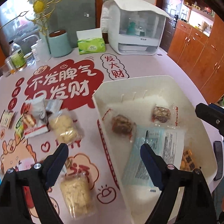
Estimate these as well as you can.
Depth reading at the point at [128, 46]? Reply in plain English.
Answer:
I'd estimate 42.6 centimetres.
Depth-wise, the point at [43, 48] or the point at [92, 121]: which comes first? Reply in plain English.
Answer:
The point at [92, 121] is in front.
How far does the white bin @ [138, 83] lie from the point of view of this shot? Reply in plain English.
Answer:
I'd estimate 26.1 centimetres.
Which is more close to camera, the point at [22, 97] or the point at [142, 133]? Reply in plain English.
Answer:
The point at [142, 133], I think.
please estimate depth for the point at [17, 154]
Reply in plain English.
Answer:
The depth is 19.5 centimetres.
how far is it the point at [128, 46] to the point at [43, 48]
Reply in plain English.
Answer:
41.6 centimetres or so.
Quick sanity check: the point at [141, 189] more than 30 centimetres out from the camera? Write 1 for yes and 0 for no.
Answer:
0
